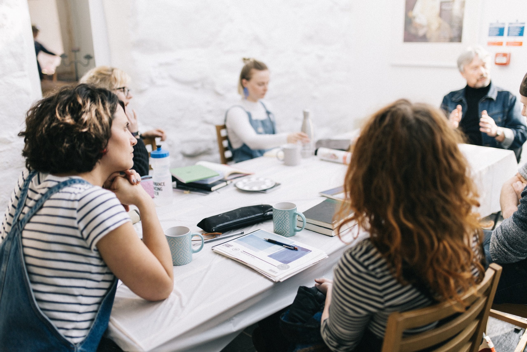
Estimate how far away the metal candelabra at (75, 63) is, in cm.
255.9
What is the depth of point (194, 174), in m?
1.839
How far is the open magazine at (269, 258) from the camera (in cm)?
119.6
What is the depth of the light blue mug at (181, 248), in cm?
115.5
